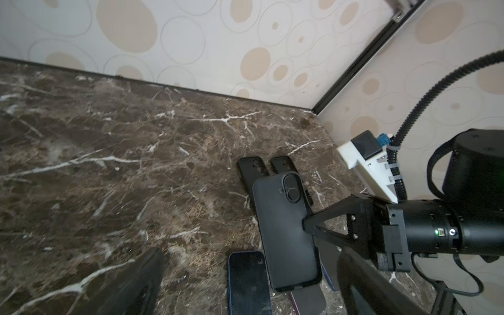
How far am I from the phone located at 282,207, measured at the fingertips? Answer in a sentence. From the fingertips, the distance to the phone located at 282,207 comes to 16.7 cm.
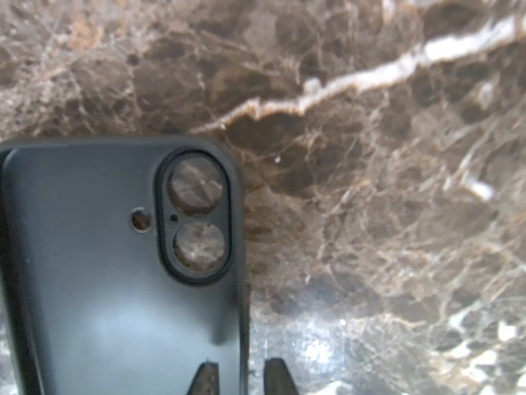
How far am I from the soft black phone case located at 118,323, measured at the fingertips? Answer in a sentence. From the fingertips, the distance to the soft black phone case located at 118,323 comes to 4.4 cm.
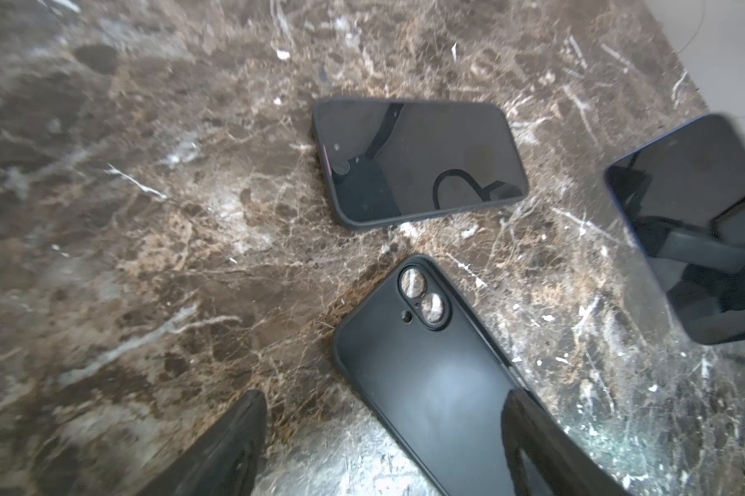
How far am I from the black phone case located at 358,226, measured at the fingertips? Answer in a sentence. From the fingertips, the distance to the black phone case located at 358,226 comes to 8.1 cm.
